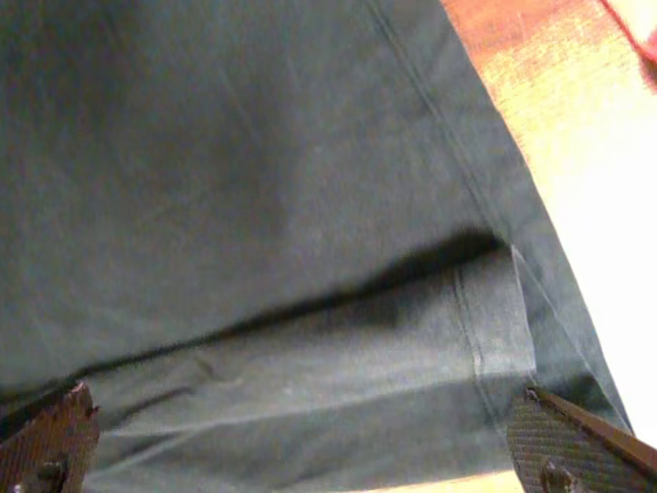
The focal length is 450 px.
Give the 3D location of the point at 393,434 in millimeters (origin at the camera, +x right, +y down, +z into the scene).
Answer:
(33, 98, 232)

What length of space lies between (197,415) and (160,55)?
0.201 meters

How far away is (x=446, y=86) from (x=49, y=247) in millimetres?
239

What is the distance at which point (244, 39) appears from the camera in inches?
7.91

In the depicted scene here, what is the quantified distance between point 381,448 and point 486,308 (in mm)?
95

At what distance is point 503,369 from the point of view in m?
0.210

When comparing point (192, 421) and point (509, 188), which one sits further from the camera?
point (192, 421)

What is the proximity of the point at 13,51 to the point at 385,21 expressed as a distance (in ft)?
0.668

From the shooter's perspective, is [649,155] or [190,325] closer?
[649,155]

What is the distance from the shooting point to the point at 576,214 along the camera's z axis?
18.7 cm

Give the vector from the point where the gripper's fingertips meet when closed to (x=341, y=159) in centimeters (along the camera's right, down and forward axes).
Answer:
(1.1, -7.4, 10.9)

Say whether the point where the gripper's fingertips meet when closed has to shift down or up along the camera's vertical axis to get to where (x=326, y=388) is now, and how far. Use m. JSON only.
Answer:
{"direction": "down", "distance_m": 0.040}

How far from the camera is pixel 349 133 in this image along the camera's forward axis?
200 mm

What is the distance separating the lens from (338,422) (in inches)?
9.39

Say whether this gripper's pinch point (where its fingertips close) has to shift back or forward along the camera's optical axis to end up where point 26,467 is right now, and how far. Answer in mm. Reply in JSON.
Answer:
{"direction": "back", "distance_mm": 25}

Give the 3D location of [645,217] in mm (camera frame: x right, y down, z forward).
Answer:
(125, -12, 181)

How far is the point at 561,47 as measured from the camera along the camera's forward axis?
0.570 feet

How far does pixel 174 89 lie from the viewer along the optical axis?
0.705 feet

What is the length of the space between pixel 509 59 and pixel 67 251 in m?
0.253

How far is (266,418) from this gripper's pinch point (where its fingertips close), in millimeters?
170

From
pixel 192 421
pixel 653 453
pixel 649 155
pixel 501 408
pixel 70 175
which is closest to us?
pixel 653 453

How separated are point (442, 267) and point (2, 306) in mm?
281

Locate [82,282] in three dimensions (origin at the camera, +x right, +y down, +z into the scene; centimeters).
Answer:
(-14.9, 2.2, 25.9)

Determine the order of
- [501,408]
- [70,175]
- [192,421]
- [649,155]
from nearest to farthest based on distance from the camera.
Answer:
[649,155] → [501,408] → [70,175] → [192,421]

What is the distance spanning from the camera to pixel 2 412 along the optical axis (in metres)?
0.303

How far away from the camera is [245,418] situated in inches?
9.97

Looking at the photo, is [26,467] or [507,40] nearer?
[26,467]
